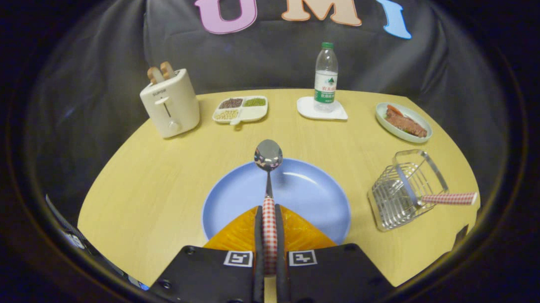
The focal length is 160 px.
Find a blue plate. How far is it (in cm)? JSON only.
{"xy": [308, 191], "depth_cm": 24.8}
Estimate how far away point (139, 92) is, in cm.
62.6
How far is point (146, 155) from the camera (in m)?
0.352
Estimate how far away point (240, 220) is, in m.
0.116
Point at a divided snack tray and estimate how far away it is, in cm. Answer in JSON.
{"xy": [250, 113], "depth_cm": 44.0}
